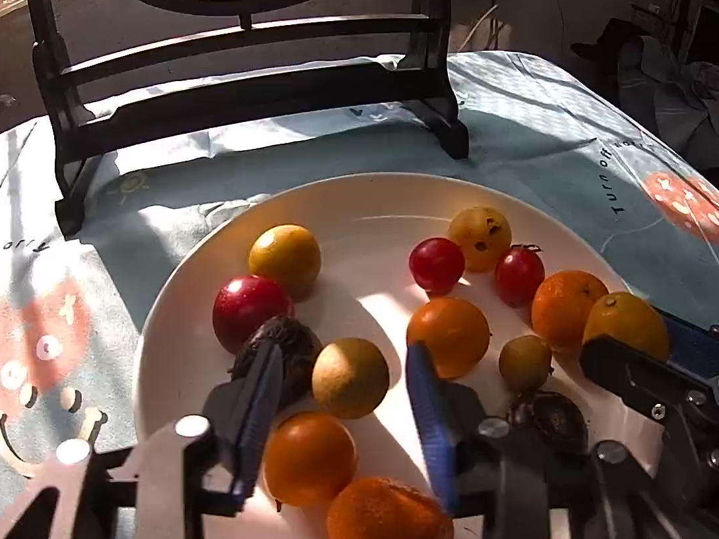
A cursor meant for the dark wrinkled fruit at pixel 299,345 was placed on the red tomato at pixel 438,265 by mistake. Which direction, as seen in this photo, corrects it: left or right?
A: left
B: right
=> A: left
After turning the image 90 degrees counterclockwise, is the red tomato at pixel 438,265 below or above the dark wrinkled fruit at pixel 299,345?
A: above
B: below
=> A: above
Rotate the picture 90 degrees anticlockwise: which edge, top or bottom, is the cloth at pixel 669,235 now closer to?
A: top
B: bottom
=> A: top
